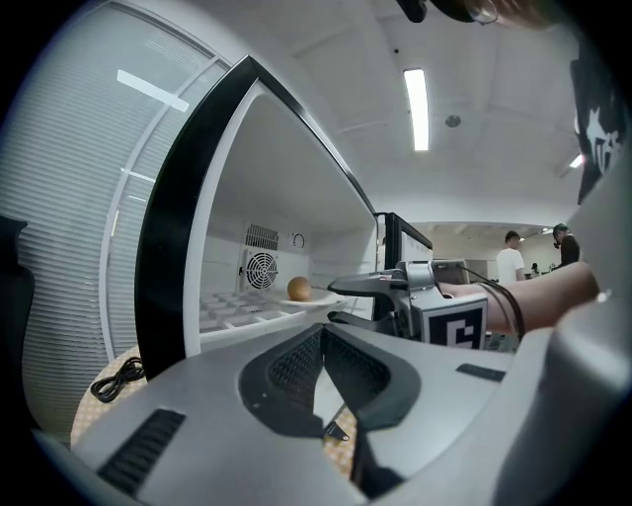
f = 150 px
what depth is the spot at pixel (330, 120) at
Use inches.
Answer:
Somewhere near 71.9 inches.
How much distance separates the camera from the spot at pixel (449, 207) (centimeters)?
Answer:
About 220.0 centimeters from the camera.
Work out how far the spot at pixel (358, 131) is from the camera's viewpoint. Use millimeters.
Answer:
The depth is 1945 millimeters.
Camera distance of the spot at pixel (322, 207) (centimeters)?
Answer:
Roughly 29.4 centimeters.
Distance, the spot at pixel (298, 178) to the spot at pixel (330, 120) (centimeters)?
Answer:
252.4 centimeters
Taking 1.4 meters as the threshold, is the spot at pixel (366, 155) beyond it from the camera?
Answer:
Yes.
